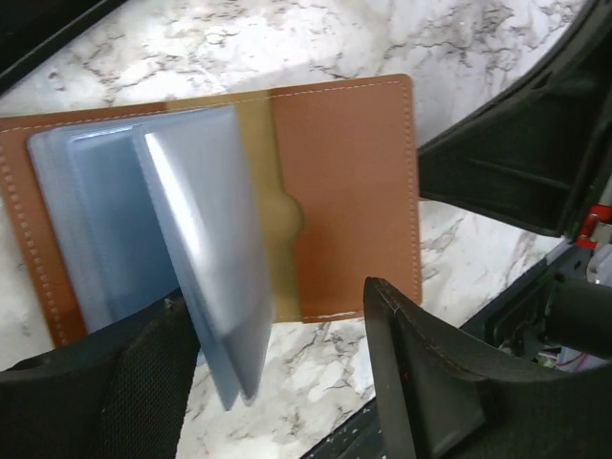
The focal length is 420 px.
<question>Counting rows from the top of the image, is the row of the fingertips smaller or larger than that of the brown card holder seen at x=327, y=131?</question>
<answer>Larger.</answer>
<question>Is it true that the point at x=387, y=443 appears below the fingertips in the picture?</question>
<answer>Yes.</answer>
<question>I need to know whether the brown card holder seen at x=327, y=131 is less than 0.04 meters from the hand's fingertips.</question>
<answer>No.</answer>
